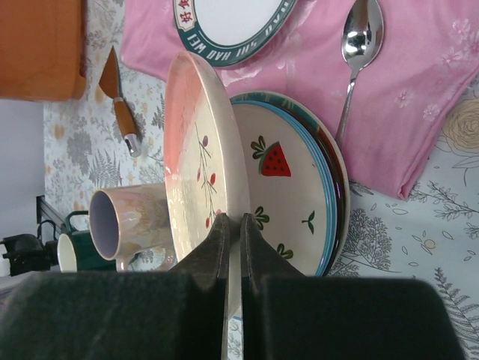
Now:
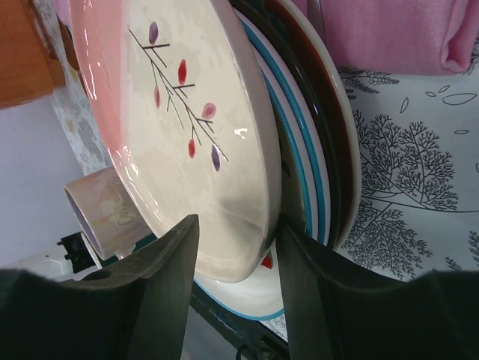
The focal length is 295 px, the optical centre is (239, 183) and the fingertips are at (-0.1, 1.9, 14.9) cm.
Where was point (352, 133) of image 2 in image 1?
[348, 212]
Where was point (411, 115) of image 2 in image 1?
[376, 212]
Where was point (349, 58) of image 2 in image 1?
[351, 174]
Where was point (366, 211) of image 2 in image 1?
[336, 263]
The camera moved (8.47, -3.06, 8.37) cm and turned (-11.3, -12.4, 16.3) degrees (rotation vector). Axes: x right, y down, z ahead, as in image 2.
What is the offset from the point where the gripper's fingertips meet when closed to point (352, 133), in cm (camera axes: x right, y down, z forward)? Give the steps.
Same point in image 1: (348, 212)
Lens distortion: small
With the camera's turn undone = (348, 212) rotated by (11.3, 12.4, -16.3) degrees = (425, 108)
Parallax in x = 425 − 352 = 73 px
Pixels from centre = 425 − 239 = 186 px
Depth = (focal length × move right − pixels from centre × move ahead) ÷ parallax = (295 × 8.47 − 186 × 8.37) ÷ 73 = (2498.65 − 1556.82) ÷ 73 = 941.83 ÷ 73 = 12.9 cm
Right of the camera = (x − centre x) × depth ÷ focal length = (352 − 239) × 12.9 ÷ 295 = 4.9 cm
Down from the camera = (y − centre y) × depth ÷ focal length = (133 − 183) × 12.9 ÷ 295 = -2.2 cm
Offset = (right, down, depth) − fingertips = (4.9, -2.2, 12.9) − (-0.1, 1.9, 14.9) = (5.0, -4.1, -2.0) cm
Between the fingers? no
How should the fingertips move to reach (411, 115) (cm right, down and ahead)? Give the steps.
Same point in image 1: (376, 212)
Lens distortion: small
With the camera's turn undone = (376, 212) rotated by (11.3, 12.4, -16.3) degrees = (460, 98)
Parallax in x = 460 − 411 = 49 px
Pixels from centre = 460 − 239 = 221 px
Depth = (focal length × move right − pixels from centre × move ahead) ÷ parallax = (295 × 8.47 − 221 × 8.37) ÷ 49 = (2498.65 − 1849.77) ÷ 49 = 648.88 ÷ 49 = 13.2 cm
Right of the camera = (x − centre x) × depth ÷ focal length = (411 − 239) × 13.2 ÷ 295 = 7.7 cm
Down from the camera = (y − centre y) × depth ÷ focal length = (115 − 183) × 13.2 ÷ 295 = -3.0 cm
Offset = (right, down, depth) − fingertips = (7.7, -3.0, 13.2) − (-0.1, 1.9, 14.9) = (7.8, -4.9, -1.7) cm
Between the fingers? no
